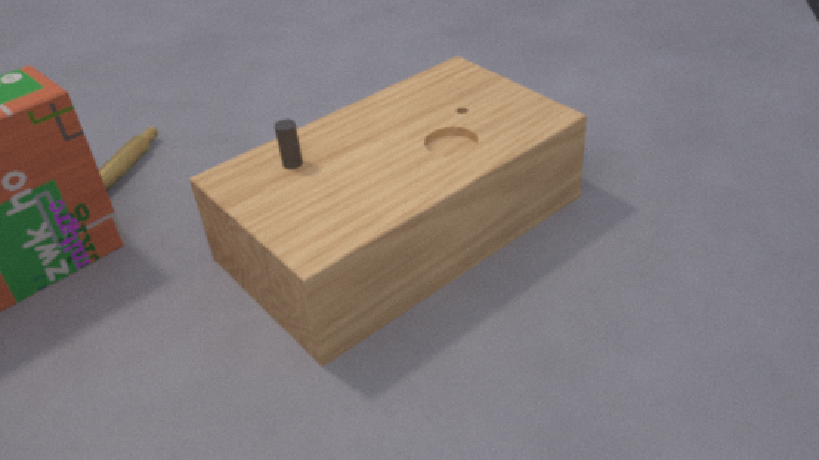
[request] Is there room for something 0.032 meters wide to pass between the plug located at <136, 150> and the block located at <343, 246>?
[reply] Yes.
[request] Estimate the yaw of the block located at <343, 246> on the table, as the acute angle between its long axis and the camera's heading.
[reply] 54°.
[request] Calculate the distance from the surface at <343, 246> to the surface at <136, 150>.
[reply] 0.154 meters.
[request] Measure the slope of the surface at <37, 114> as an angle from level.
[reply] 90°.
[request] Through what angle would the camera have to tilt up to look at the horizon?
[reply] 40°.
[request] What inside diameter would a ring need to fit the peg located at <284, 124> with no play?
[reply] 0.007 meters.
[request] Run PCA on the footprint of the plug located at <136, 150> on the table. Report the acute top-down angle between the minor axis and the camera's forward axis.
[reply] 74°.
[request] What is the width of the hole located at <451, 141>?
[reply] 0.020 meters.
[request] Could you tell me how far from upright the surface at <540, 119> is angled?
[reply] 90°.
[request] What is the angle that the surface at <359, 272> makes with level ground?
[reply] 90°.
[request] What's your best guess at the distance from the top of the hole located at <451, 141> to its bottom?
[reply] 0.004 meters.
